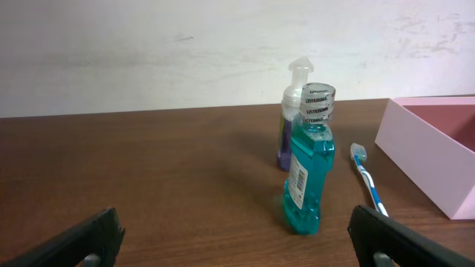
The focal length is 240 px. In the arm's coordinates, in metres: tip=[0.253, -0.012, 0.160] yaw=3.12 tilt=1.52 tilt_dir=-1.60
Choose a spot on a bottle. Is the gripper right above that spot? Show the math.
Bottle: at (312, 144)
Going straight down, the gripper lands: below the image
Gap right in the image ≈ 0.075 m
Gap up in the image ≈ 0.138 m
Image right, in the arm's axes = (cos(yaw), sin(yaw)) = (cos(3.12), sin(3.12)) = (-1.000, 0.022)
Image up, in the arm's axes = (-sin(yaw), cos(yaw)) = (-0.022, -1.000)
Move = gap right × image right + gap up × image up = 0.075 × (-1.000, 0.022) + 0.138 × (-0.022, -1.000) = (-0.078, -0.136) m
Target = tip + move = (0.253, -0.012) + (-0.078, -0.136) = (0.175, -0.148) m
Distance to move = √((-0.078)² + (-0.136)²) = 0.157 m
Lined up (within 0.02 m)? 0.157 ≥ 0.02, so no
